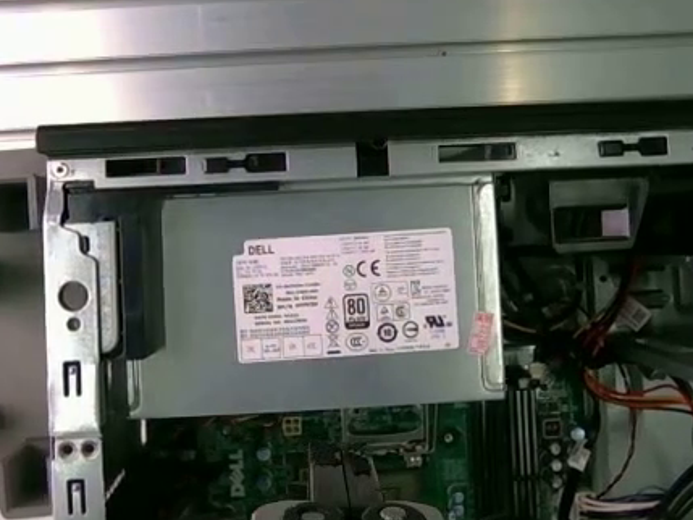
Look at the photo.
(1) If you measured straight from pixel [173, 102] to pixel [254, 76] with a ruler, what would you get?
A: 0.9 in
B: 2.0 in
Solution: B: 2.0 in
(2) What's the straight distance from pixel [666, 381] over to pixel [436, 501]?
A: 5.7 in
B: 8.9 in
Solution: A: 5.7 in
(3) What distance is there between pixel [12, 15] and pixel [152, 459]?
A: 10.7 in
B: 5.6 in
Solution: A: 10.7 in
